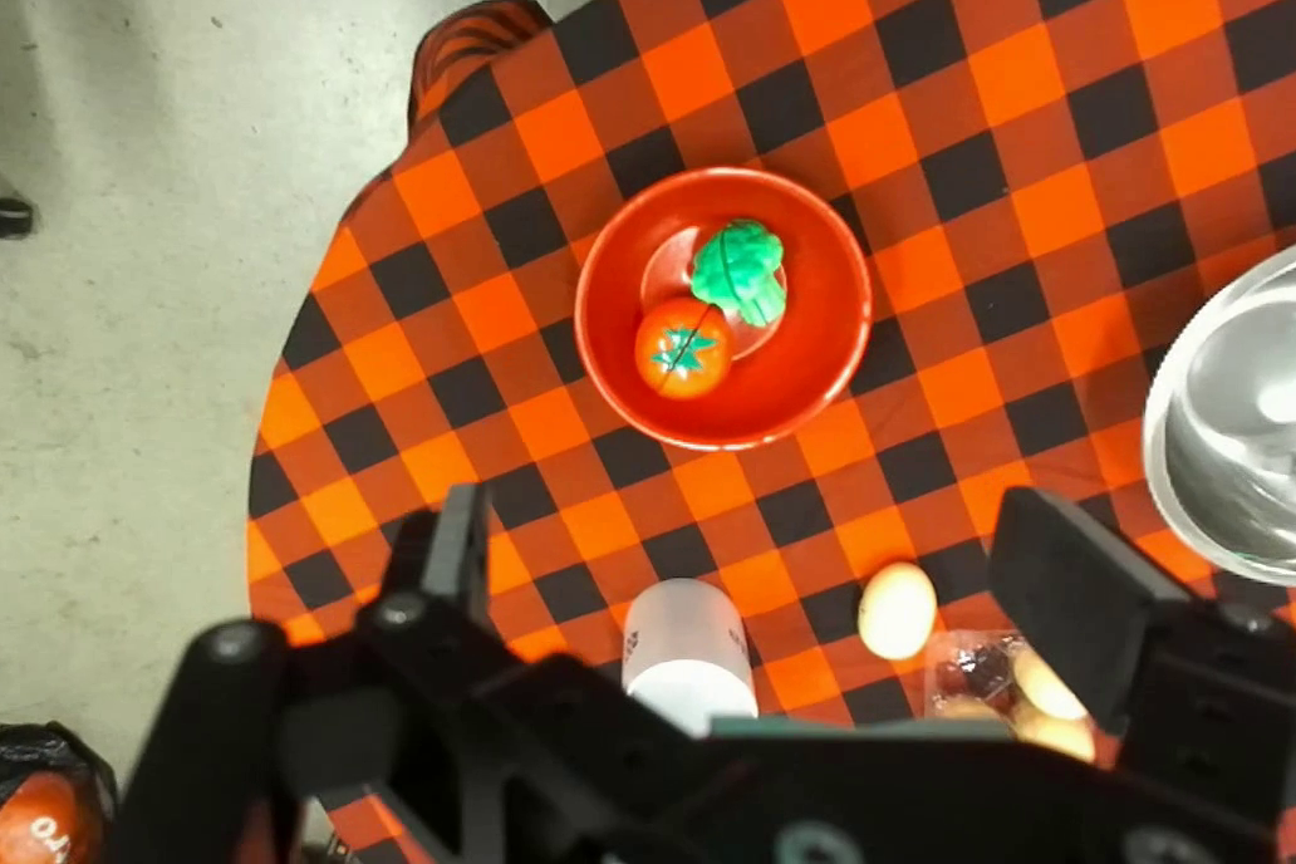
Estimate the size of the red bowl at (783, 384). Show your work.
Actual size ~ 16.7 cm
Edge pixels: (575, 308), (870, 308)
Size in pixels = 870 - 575 = 295 px
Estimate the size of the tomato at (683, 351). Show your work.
Actual size ~ 6.2 cm
Edge pixels: (683, 298), (683, 398)
Size in pixels = 398 - 298 = 100 px
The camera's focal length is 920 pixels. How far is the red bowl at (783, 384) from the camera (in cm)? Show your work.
Depth = focal length * actual size / size in pixels = 920 * 16.7 / 295 = 52.1 cm
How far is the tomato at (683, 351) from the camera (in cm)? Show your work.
Depth = focal length * actual size / size in pixels = 920 * 6.2 / 100 = 57.0 cm
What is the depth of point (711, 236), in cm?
57.4
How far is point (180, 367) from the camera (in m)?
1.541
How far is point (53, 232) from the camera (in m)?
1.486
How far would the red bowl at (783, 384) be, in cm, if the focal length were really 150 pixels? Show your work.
Depth = focal length * actual size / size in pixels = 150 * 16.7 / 295 = 8.5 cm
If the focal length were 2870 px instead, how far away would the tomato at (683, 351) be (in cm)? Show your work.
Depth = focal length * actual size / size in pixels = 2870 * 6.2 / 100 = 177.9 cm
